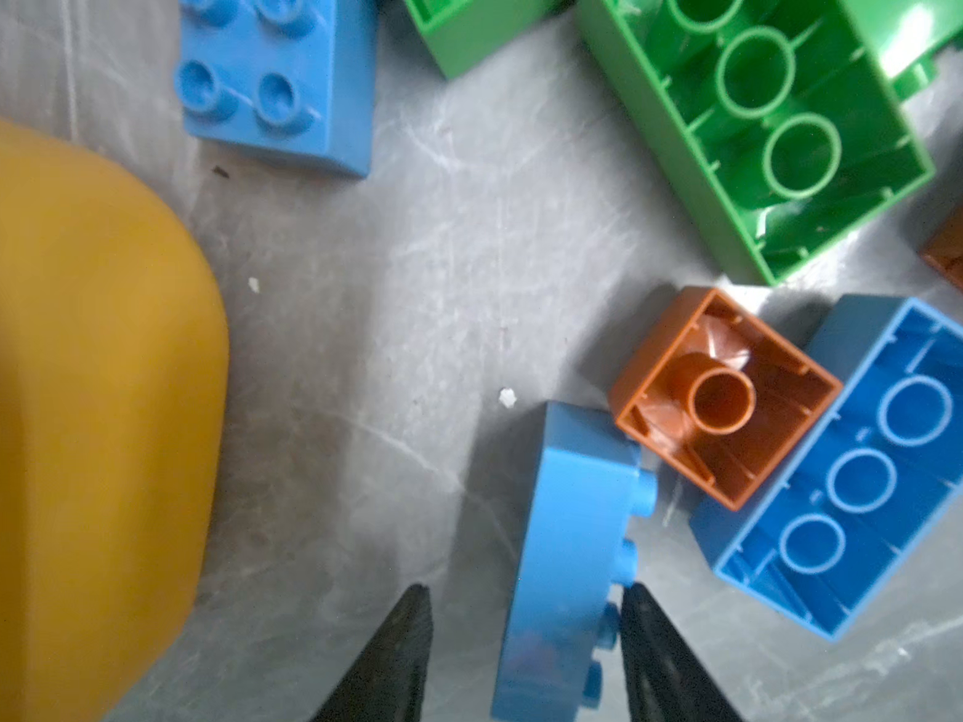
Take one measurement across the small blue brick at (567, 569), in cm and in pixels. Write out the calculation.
Physical size ≈ 2.4 cm
Opposite edges: (520, 561), (632, 582)
Size in pixels = sqrt((632 - 520)^2 + (582 - 561)^2) = 114 px
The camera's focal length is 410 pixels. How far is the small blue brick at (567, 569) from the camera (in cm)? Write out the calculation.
Distance = focal length * physical size / size in pixels = 410 * 2.4 / 114 = 8.6 cm
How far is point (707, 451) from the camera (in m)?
0.102
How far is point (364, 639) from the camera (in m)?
0.131
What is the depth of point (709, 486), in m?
0.086
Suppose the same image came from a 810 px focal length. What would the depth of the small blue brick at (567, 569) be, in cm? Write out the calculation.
Distance = focal length * physical size / size in pixels = 810 * 2.4 / 114 = 17.1 cm
